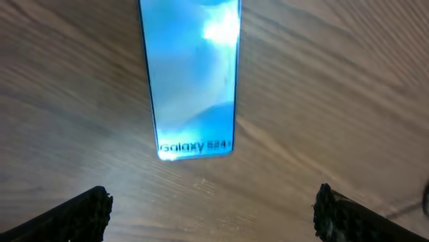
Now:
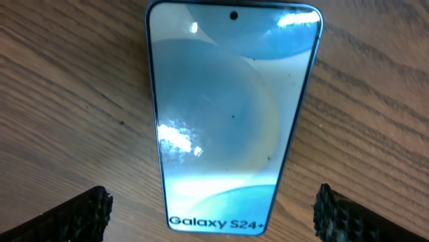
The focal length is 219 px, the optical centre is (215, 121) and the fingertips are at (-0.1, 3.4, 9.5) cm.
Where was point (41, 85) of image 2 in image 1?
[58, 39]
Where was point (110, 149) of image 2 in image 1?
[110, 90]
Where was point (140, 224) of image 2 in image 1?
[136, 162]
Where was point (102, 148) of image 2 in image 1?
[104, 90]
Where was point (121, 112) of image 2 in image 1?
[118, 57]
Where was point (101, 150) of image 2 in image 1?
[103, 92]
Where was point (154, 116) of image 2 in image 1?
[144, 56]
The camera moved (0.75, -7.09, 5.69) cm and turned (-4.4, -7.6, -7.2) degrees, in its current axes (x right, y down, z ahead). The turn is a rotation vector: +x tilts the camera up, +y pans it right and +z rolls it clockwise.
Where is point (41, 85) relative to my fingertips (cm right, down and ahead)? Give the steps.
Match in image 1: (58, 39)
Lens distortion: small
With the camera's turn undone = (58, 39) rotated by (4.4, 7.6, 7.2) degrees = (106, 10)
Parallax in y = 10 - 85 = -75 px
Pixels from centre = 10 - 121 = -111 px
Depth = (focal length * move down - pixels from centre * move ahead) / parallax = (219 * (-7.09) - (-111) * 5.69) / (-75) = (-1552.71 - (-631.59)) / (-75) = -921.12 / (-75) = 12.3 cm
Right of the camera ≈ -10.0 cm
Down from the camera ≈ -2.1 cm
From the fingertips = (right, down, depth) - fingertips = (-10.0, -2.1, 12.3) - (-0.1, 3.4, 9.5) = (-9.9, -5.5, 2.8) cm
Is that point where the fingertips would close? no
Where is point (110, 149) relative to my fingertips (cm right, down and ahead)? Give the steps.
Match in image 1: (110, 90)
Lens distortion: small
With the camera's turn undone = (110, 90) rotated by (4.4, 7.6, 7.2) degrees = (148, 64)
Parallax in y = 64 - 149 = -85 px
Pixels from centre = 64 - 121 = -57 px
Depth = (focal length * move down - pixels from centre * move ahead) / parallax = (219 * (-7.09) - (-57) * 5.69) / (-85) = (-1552.71 - (-324.33)) / (-85) = -1228.38 / (-85) = 14.5 cm
Right of the camera = (x - centre x) * depth / focal length = (110 - 215) * 14.5 / 219 = -7.0 cm
Down from the camera = (y - centre y) * depth / focal length = (149 - 121) * 14.5 / 219 = 1.9 cm
From the fingertips = (right, down, depth) - fingertips = (-7.0, 1.9, 14.5) - (-0.1, 3.4, 9.5) = (-6.9, -1.5, 5.0) cm
Is that point where the fingertips would close? no
